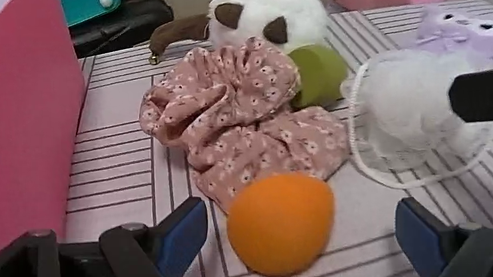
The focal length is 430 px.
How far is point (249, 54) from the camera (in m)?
0.237
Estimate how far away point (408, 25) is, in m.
0.377
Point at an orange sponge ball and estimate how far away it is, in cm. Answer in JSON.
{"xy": [279, 223], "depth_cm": 15.9}
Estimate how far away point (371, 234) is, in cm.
18.9
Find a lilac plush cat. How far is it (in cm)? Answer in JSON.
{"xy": [491, 43], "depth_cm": 27.4}
